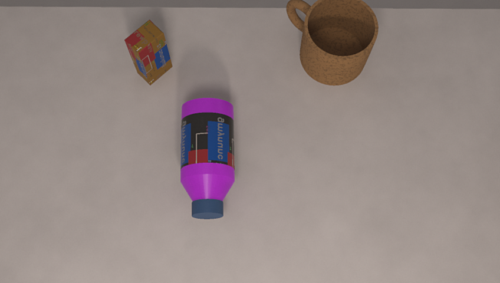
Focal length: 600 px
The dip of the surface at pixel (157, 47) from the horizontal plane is 90 degrees.
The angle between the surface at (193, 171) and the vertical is 64 degrees.
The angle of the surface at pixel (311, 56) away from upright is 0 degrees.
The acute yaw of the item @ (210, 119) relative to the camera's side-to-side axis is 89 degrees.
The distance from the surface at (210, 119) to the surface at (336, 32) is 18.6 cm.
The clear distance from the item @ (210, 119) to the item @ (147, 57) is 5.2 cm.
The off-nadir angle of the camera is 19 degrees.
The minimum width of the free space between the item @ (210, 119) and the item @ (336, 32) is 9.2 cm.
